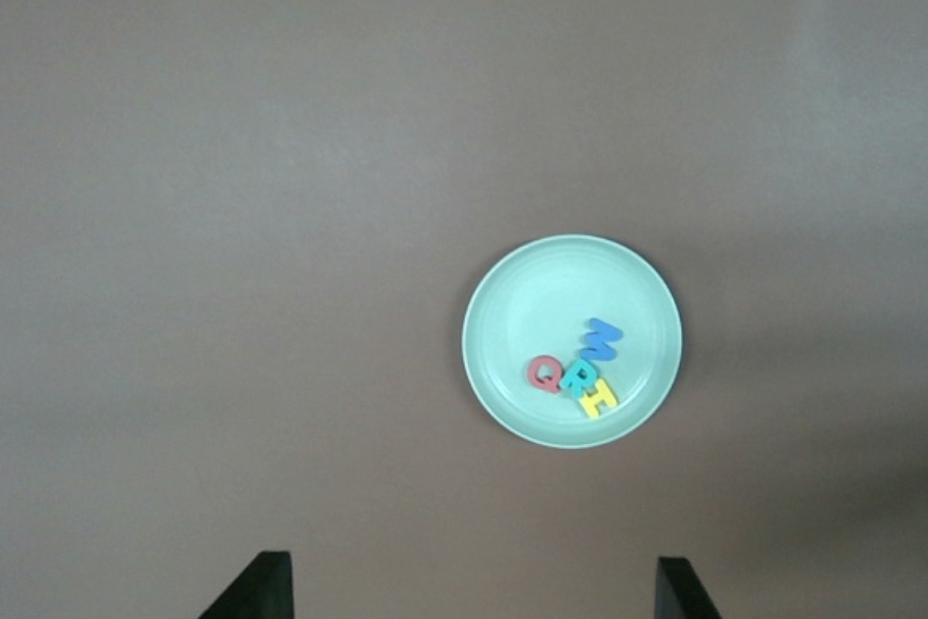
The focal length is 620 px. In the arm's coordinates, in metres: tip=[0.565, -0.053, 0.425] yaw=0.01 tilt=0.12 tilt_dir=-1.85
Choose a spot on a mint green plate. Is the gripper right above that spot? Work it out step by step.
Mint green plate: pixel (532, 307)
Going straight down, the gripper lands at: (518, 330)
Error right in the image ≈ 0.013 m
Error up in the image ≈ 0.021 m
Image right, in the arm's axes = (cos(yaw), sin(yaw)) = (cos(0.01), sin(0.01)) = (1.000, 0.010)
Image up, in the arm's axes = (-sin(yaw), cos(yaw)) = (-0.010, 1.000)
Move = error right * image right + error up * image up = 0.013 * (1.000, 0.010) + 0.021 * (-0.010, 1.000) = (0.013, 0.021) m
Target = tip + move = (0.565, -0.053) + (0.013, 0.021) = (0.578, -0.032) m
Length of the move = sqrt(0.013^2 + 0.021^2) = 0.025 m
Lined up (within 0.02 m)? 0.025 >= 0.02, so no
